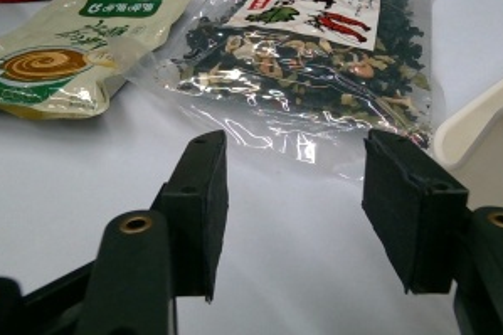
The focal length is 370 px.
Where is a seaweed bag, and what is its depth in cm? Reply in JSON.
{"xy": [303, 44], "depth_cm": 22.3}
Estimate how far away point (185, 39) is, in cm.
25.0
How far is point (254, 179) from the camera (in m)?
0.19
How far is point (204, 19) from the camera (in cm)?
26.4
